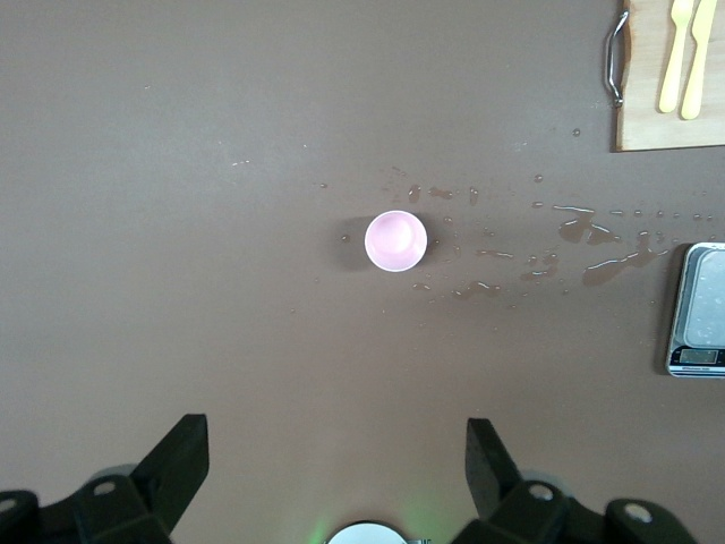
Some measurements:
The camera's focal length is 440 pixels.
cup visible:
1
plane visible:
0
